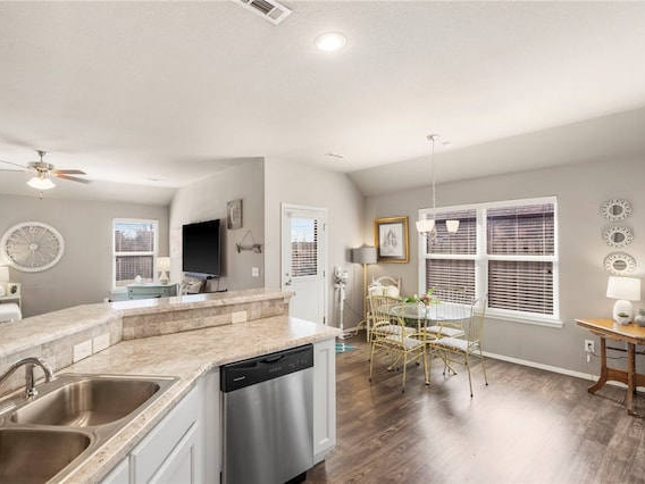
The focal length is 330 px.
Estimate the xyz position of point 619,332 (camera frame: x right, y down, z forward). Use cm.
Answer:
(267, 81, 314)

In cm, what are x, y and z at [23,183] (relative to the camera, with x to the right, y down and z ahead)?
(-492, -96, 525)

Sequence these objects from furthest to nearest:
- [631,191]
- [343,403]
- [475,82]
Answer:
1. [631,191]
2. [343,403]
3. [475,82]

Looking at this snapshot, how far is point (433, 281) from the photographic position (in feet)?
17.2

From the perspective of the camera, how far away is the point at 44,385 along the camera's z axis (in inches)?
51.4

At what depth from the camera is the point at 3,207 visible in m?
5.42

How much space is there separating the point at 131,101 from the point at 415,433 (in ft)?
11.6

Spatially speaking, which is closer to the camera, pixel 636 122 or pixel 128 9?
pixel 128 9

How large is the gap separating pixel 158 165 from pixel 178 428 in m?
4.41

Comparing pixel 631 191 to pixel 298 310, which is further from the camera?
pixel 298 310

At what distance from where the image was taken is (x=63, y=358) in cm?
150

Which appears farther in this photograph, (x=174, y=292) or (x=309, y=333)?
(x=174, y=292)

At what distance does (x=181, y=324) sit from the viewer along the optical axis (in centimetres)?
216

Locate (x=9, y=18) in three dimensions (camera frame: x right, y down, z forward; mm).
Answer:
(-1675, -1194, 1706)

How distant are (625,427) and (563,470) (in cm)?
102

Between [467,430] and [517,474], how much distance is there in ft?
1.74

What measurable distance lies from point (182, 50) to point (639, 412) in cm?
461

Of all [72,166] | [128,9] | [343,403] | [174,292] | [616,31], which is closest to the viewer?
[128,9]

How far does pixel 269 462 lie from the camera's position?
1.81 m

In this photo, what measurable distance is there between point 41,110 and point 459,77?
3486 mm

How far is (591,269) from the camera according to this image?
3852 mm

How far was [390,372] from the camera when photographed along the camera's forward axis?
3908mm

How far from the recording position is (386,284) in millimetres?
5704
